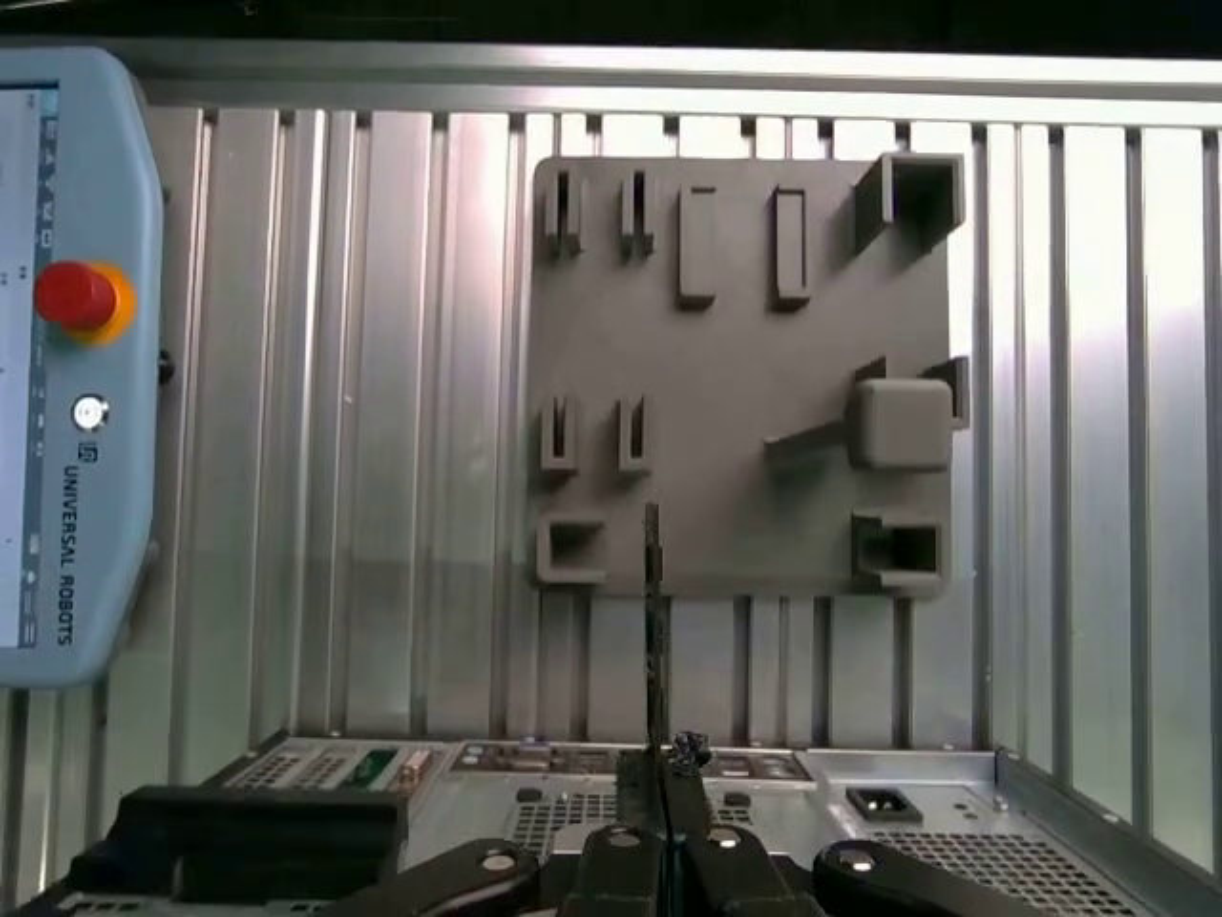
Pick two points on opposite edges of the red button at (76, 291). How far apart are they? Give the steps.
Real size ≈ 2.8 cm
Opposite edges: (76, 262), (76, 329)
Apparent size = 329 − 262 = 67 px
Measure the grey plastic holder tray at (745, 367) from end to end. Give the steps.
Real size ≈ 20.1 cm
Opposite edges: (529, 374), (967, 374)
Apparent size = 967 − 529 = 438 px
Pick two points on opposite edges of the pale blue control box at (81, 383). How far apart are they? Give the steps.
Real size ≈ 28.7 cm
Opposite edges: (81, 50), (81, 681)
Apparent size = 681 − 50 = 631 px
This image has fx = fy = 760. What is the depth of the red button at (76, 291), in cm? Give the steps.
Depth = focal length × real size ÷ apparent size = 760 × 2.8 ÷ 67 = 31.8 cm
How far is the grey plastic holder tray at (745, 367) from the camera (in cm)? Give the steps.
Depth = focal length × real size ÷ apparent size = 760 × 20.1 ÷ 438 = 34.9 cm
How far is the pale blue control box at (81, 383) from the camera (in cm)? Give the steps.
Depth = focal length × real size ÷ apparent size = 760 × 28.7 ÷ 631 = 34.6 cm
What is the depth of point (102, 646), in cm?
33.5
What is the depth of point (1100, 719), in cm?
37.0
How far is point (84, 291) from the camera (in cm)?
31.8
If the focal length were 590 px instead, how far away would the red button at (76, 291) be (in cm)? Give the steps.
Depth = focal length × real size ÷ apparent size = 590 × 2.8 ÷ 67 = 24.7 cm
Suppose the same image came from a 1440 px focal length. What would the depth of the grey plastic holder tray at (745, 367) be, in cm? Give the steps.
Depth = focal length × real size ÷ apparent size = 1440 × 20.1 ÷ 438 = 66.1 cm
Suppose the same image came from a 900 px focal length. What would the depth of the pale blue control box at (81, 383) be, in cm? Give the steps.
Depth = focal length × real size ÷ apparent size = 900 × 28.7 ÷ 631 = 40.9 cm
